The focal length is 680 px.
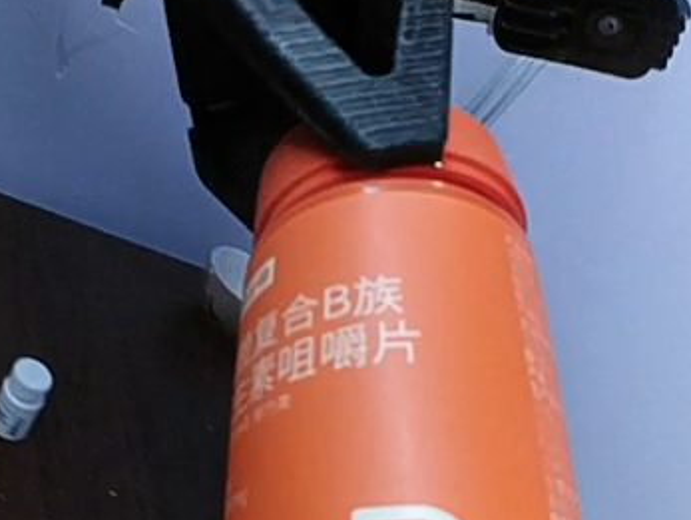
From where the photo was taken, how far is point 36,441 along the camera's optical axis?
1.514 ft

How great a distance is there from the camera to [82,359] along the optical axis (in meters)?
0.568

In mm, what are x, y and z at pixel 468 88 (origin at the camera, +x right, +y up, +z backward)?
(170, 243, -925)

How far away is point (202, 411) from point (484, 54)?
60.2cm

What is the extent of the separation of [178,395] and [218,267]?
16.7 centimetres

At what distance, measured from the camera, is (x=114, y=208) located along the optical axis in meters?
0.816

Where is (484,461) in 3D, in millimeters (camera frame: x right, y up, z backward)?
(16, -23, -74)

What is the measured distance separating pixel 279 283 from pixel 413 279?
20mm

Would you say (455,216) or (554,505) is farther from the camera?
(455,216)

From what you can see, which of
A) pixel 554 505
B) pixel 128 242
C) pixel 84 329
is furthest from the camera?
pixel 128 242

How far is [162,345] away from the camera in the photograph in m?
0.666

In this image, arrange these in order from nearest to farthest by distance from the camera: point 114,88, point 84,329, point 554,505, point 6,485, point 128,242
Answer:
point 554,505, point 6,485, point 84,329, point 114,88, point 128,242

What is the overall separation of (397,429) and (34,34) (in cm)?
71.3

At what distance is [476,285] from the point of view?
0.090m

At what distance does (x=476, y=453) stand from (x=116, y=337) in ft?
1.978

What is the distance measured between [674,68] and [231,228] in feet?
2.025

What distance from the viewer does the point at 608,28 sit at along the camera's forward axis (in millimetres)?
175

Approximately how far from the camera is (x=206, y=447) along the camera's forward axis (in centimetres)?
59.0

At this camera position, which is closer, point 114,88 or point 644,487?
point 644,487

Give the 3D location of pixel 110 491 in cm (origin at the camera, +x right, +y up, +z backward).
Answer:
(-18.2, -17.1, -47.3)

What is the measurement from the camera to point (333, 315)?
87mm

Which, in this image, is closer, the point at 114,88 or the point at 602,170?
the point at 114,88

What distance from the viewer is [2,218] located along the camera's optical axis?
25.24 inches
